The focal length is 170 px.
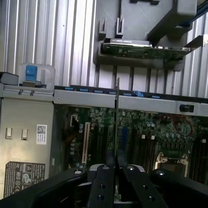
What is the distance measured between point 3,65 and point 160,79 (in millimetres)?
354

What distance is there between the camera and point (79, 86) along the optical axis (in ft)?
1.20

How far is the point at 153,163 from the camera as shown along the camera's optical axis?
384mm

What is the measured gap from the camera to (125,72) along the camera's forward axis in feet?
1.28

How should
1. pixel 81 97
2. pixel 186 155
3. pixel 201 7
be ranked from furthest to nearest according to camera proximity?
pixel 186 155 → pixel 201 7 → pixel 81 97

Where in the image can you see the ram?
(116, 117)

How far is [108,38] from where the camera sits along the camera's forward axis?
31.1 centimetres

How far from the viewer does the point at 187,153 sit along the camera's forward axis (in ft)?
1.28

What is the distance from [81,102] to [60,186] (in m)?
0.14

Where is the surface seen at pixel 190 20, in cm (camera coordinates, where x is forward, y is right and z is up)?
(33.3, 16.9, 16.2)

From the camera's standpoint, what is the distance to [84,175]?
9.9 cm

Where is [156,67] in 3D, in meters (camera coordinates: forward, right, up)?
(0.392, 0.120, 0.083)

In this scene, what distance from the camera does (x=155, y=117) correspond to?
14.99 inches

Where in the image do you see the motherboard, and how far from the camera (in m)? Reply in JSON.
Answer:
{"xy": [156, 135], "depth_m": 0.384}

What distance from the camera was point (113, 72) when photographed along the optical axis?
0.39m

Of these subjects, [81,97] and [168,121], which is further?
[168,121]

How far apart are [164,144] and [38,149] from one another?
0.28 meters

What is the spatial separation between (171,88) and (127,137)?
0.509 ft

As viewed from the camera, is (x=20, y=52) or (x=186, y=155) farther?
(x=186, y=155)
